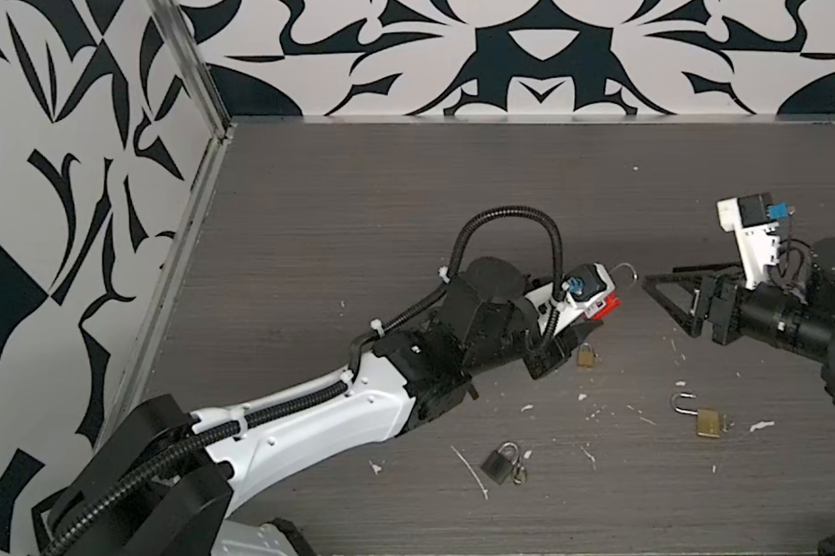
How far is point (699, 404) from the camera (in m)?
0.91
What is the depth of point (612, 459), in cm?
85.9
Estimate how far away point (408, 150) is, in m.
1.25
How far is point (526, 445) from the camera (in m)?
0.88
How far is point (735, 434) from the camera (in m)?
0.88
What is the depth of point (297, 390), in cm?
52.7
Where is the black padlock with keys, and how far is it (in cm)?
(505, 464), 85.0 cm
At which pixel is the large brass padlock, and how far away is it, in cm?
(708, 421), 88.2 cm
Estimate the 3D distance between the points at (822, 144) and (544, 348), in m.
0.84
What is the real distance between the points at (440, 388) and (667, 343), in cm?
46.2
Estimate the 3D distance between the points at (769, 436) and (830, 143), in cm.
61.3
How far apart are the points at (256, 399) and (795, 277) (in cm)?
48.2
